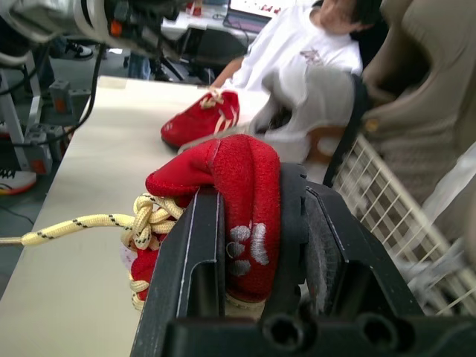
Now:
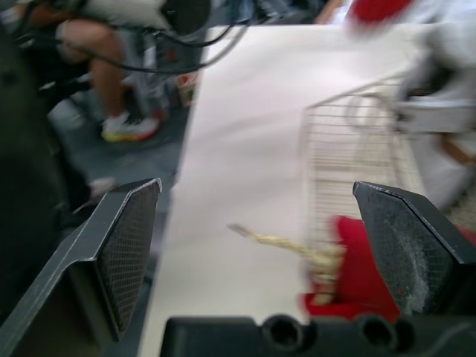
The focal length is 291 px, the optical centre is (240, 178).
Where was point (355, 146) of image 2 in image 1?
hidden
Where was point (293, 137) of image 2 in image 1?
hidden
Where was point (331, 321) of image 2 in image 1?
on the gripper
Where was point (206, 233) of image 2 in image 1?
[59, 289]
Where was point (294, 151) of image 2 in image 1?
hidden
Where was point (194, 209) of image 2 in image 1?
[48, 260]
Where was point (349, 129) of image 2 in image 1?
hidden
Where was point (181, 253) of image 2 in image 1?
[20, 318]
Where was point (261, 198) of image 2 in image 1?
hidden
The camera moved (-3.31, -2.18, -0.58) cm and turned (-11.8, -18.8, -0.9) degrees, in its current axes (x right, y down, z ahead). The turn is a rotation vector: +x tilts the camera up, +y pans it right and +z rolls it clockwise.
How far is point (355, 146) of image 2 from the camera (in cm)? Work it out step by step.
In image 1: hidden, so can't triangulate
Estimated depth: about 37.5 cm
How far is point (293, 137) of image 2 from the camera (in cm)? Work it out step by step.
In image 1: hidden, so can't triangulate
Estimated depth: about 39.6 cm
